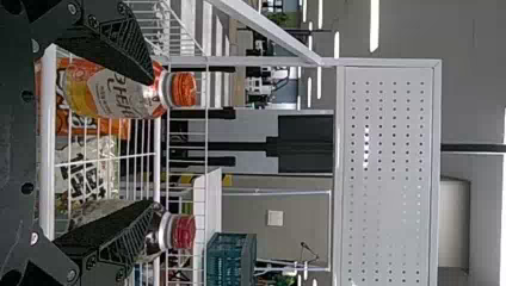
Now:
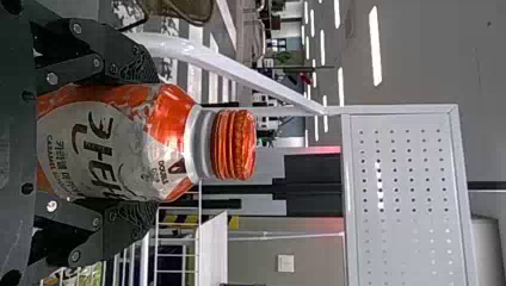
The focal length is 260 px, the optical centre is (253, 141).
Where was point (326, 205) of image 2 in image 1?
[316, 163]
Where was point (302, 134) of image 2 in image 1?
[295, 100]
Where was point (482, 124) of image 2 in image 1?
[470, 92]
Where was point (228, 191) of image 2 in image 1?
[223, 148]
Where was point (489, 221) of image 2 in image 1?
[463, 183]
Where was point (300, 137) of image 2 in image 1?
[292, 103]
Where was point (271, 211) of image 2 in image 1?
[263, 168]
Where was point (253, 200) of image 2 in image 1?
[247, 157]
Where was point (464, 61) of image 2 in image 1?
[461, 27]
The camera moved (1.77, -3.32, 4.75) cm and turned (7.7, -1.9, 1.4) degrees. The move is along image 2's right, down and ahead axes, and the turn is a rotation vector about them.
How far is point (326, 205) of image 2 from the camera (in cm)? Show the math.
In image 1: (316, 163)
Lens distortion: small
Without the rotation = (316, 163) rotated by (-7.7, 1.9, -1.4) degrees = (328, 197)
Parallax in y = 197 - 205 = -8 px, too small to triangulate
Depth ≈ 135.8 cm
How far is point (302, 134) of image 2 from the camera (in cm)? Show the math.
In image 1: (295, 100)
Lens distortion: small
Without the rotation = (295, 100) rotated by (-7.7, 1.9, -1.4) degrees = (303, 134)
Parallax in x = 303 - 302 = 1 px, too small to triangulate
Depth ≈ 768.1 cm
